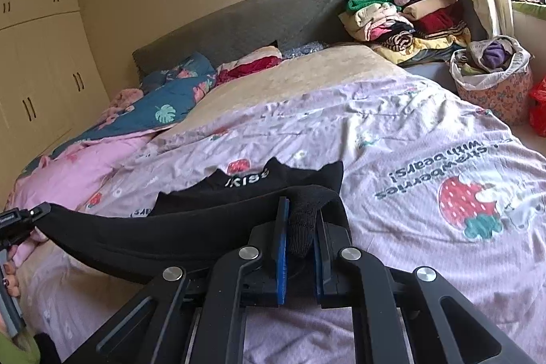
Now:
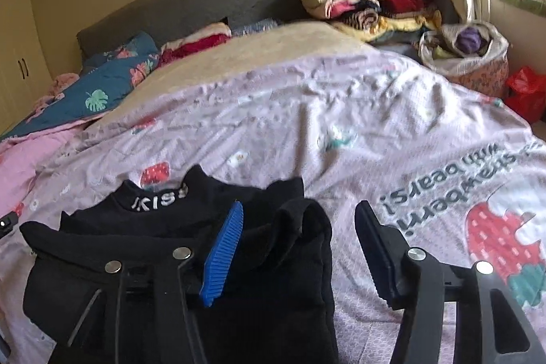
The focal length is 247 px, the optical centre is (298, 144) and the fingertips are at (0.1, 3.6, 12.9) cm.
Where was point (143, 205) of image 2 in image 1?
[234, 183]
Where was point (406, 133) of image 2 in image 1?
[413, 136]
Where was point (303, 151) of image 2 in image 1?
[344, 149]
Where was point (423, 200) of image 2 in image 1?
[415, 175]
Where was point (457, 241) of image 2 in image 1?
[433, 196]
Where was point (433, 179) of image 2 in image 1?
[424, 163]
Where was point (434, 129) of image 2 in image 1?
[431, 133]
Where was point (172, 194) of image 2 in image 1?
[256, 176]
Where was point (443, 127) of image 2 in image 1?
[437, 131]
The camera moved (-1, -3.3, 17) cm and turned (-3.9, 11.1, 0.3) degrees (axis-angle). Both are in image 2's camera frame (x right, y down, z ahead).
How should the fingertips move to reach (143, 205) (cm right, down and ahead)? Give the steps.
Same point in image 1: (234, 183)
Lens distortion: too large to triangulate
Estimated depth ≈ 26.2 cm
Right of the camera ≈ -19.9 cm
Down from the camera ≈ 7.8 cm
Offset = (right, down, depth) − fingertips = (-19.9, 7.8, 26.2) − (0.1, 3.6, 12.9) = (-20.0, 4.2, 13.3) cm
Between the fingers? no
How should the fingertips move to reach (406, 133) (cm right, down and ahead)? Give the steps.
Same point in image 1: (413, 136)
Lens distortion: too large to triangulate
Estimated depth ≈ 30.4 cm
Right of the camera ≈ 14.3 cm
Down from the camera ≈ -1.4 cm
Offset = (right, down, depth) − fingertips = (14.3, -1.4, 30.4) − (0.1, 3.6, 12.9) = (14.2, -5.0, 17.5) cm
Between the fingers? no
